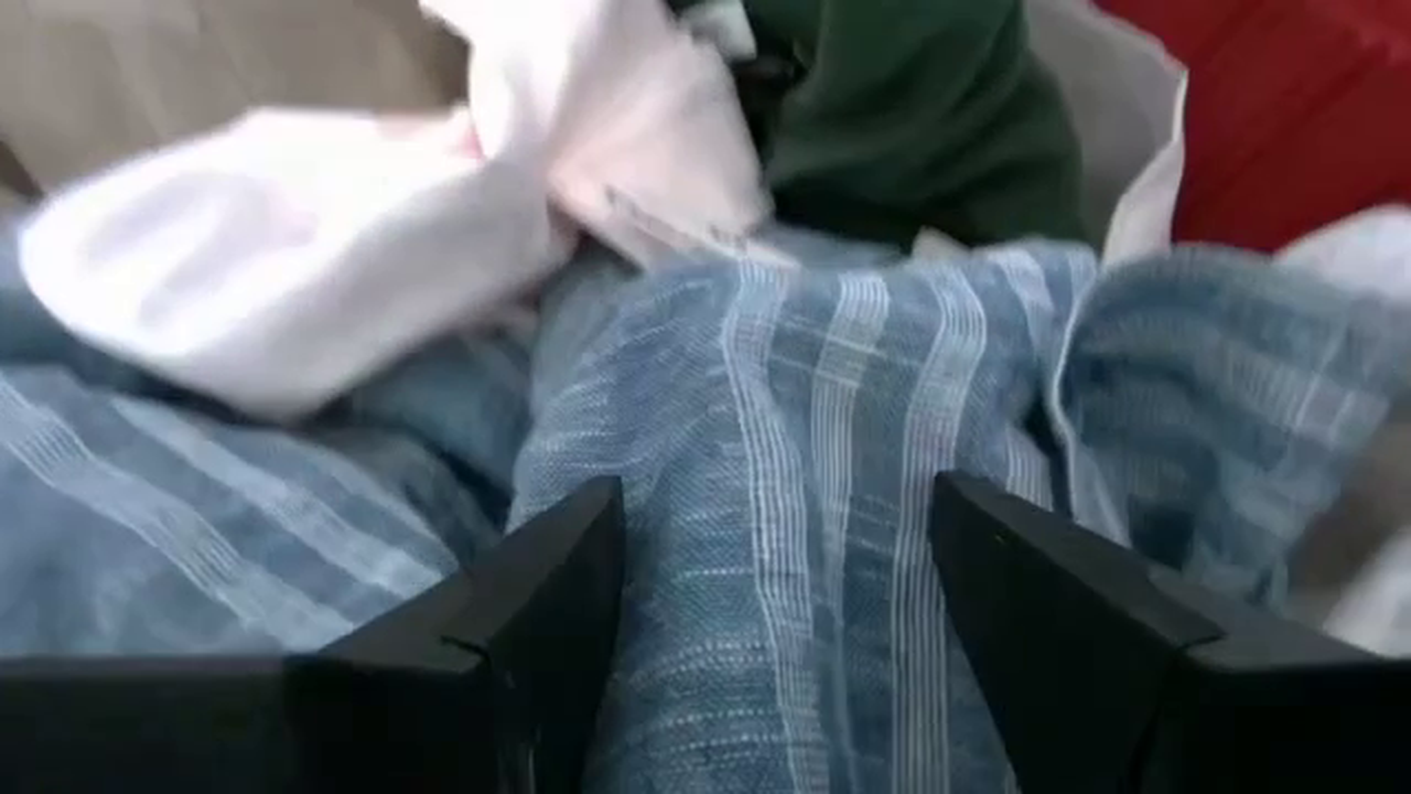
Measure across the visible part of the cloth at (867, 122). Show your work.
Actual size ≈ 9.6 cm
Edge pixels: (752, 122), (1068, 122)
Apparent size = 1068 - 752 = 316 px
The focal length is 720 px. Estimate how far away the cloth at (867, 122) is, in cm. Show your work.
Distance from the camera = focal length * actual size / apparent size = 720 * 9.6 / 316 = 21.9 cm
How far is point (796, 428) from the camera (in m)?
0.102
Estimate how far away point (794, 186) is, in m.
0.226
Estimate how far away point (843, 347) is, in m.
0.108
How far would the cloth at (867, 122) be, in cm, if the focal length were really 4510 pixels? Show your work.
Distance from the camera = focal length * actual size / apparent size = 4510 * 9.6 / 316 = 137.0 cm
